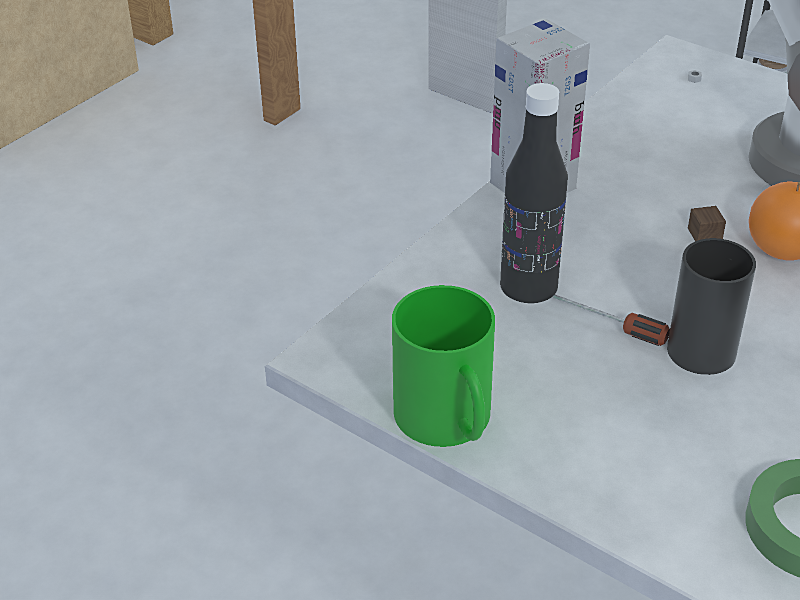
[INFO] the screwdriver at (x=633, y=324) range from camera (feet): 4.1
[INFO] the mug at (x=442, y=379) distance from viewpoint (feet): 3.6
[INFO] further back: the spot at pixel (x=295, y=100) or the bottle at (x=534, y=204): spot at pixel (x=295, y=100)
[INFO] the mug at (x=442, y=379) distance from the bottle at (x=534, y=204) (feet): 0.7
[INFO] distance from camera to the cube at (x=706, y=223) (feet): 4.5
[INFO] camera range to the spot at pixel (x=370, y=418) (feet): 3.9
[INFO] camera depth of the spot at pixel (x=483, y=168) (feet): 10.2
[INFO] camera range to the spot at pixel (x=716, y=278) (feet): 4.0
